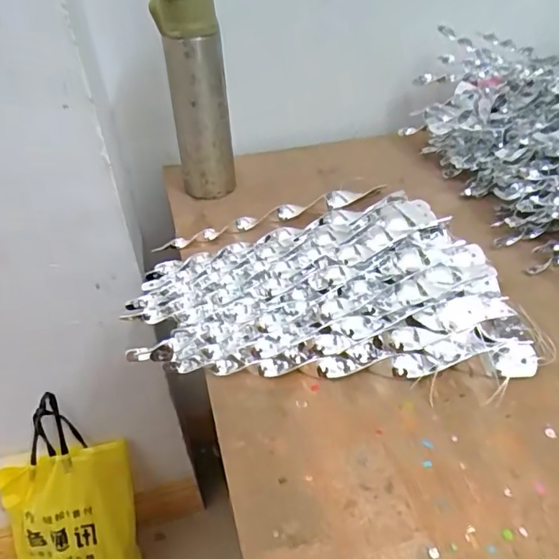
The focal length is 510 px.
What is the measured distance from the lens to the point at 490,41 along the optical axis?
27.85 inches

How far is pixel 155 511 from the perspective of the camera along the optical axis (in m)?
1.01

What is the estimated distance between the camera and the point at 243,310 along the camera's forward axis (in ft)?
1.45

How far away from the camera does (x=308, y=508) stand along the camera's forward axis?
0.32 m

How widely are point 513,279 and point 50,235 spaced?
53.3cm

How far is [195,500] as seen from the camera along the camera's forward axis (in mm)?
1032

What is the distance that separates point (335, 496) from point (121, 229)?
1.480ft

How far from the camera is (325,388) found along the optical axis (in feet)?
1.31

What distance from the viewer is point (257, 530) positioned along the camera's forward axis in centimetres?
30.9

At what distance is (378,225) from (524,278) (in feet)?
0.52

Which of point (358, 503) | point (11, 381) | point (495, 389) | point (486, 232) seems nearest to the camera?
point (358, 503)

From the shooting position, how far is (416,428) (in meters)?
0.37

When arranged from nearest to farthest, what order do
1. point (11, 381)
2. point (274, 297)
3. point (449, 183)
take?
point (274, 297), point (449, 183), point (11, 381)

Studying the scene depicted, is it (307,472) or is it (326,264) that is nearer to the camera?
(307,472)

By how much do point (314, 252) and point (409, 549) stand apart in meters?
0.26

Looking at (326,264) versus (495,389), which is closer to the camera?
(495,389)

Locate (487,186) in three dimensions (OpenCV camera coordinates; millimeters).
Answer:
(256, -114, 627)

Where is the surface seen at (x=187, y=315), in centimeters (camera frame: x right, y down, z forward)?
(-7.9, 3.1, 43.6)

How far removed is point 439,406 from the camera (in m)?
0.38

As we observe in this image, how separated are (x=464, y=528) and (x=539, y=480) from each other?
2.60 inches

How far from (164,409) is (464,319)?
0.61 meters

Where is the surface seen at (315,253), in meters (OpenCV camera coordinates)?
(0.033, -0.025, 0.476)

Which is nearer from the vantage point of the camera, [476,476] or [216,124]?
[476,476]
